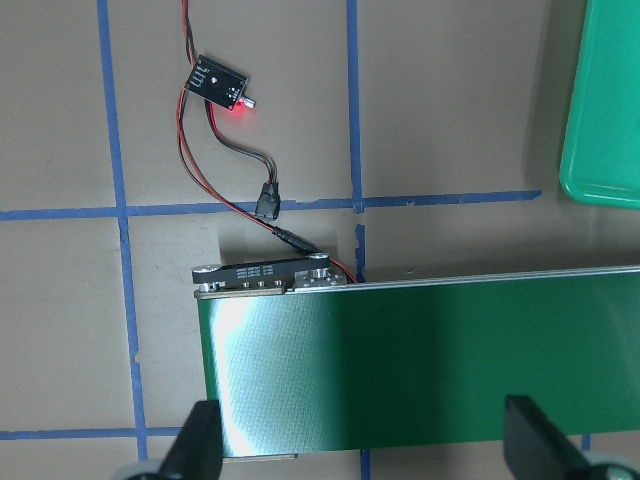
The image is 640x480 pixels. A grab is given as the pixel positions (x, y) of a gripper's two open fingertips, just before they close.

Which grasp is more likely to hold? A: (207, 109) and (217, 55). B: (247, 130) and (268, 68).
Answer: A

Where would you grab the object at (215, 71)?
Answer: [[213, 115], [237, 61]]

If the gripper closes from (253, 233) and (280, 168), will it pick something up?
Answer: Yes

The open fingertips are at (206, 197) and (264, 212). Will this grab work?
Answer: No

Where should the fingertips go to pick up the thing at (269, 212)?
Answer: [[249, 195], [291, 207]]

